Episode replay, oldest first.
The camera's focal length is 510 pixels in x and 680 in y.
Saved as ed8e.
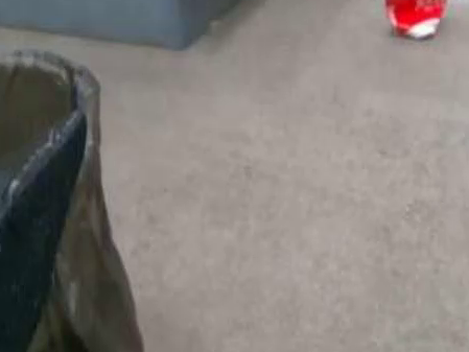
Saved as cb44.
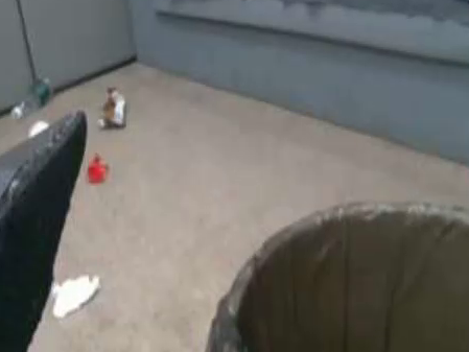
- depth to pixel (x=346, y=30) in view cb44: 1157 millimeters
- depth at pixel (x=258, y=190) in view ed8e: 709 millimeters
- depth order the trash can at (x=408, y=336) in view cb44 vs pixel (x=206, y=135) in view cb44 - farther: pixel (x=206, y=135) in view cb44
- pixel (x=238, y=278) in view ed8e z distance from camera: 596 millimeters
